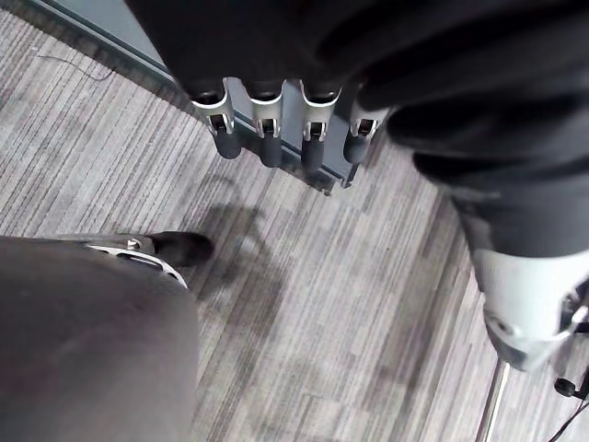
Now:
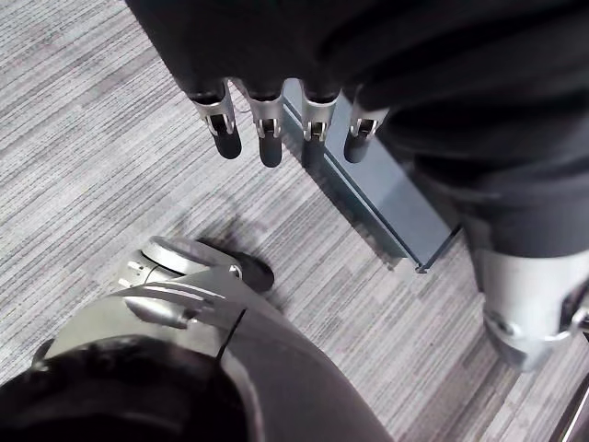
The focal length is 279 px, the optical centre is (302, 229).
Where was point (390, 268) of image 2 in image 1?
[327, 193]
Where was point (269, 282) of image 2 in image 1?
[206, 251]
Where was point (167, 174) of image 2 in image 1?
[45, 178]
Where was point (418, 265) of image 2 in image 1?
[342, 181]
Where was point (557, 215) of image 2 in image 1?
on the gripper
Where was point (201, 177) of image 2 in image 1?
[85, 168]
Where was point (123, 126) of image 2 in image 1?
out of view
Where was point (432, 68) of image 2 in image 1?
on the gripper
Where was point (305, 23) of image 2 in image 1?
on the gripper
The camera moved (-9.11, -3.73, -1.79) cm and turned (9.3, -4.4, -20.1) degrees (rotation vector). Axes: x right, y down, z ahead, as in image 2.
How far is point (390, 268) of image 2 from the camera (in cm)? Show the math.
In image 1: (327, 193)
Lens distortion: small
Corrected for the turn = (327, 193) rotated by (-9.3, 4.4, 20.1) degrees = (351, 252)
Parallax in x = 351 - 390 = -39 px
Pixels from centre = 351 - 302 = 49 px
Depth = (focal length * move right - pixels from centre * move ahead) / parallax = (279 * (-9.11) - 49 * (-1.79)) / (-39) = (-2541.69 - (-87.71)) / (-39) = -2453.98 / (-39) = 62.9 cm
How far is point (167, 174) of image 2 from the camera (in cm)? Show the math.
In image 1: (45, 178)
Lens distortion: small
Corrected for the turn = (45, 178) rotated by (-9.3, 4.4, 20.1) degrees = (112, 151)
Parallax in x = 112 - 167 = -55 px
Pixels from centre = 112 - 302 = -190 px
Depth = (focal length * move right - pixels from centre * move ahead) / parallax = (279 * (-9.11) - (-190) * (-1.79)) / (-55) = (-2541.69 - 340.1) / (-55) = -2881.79 / (-55) = 52.4 cm
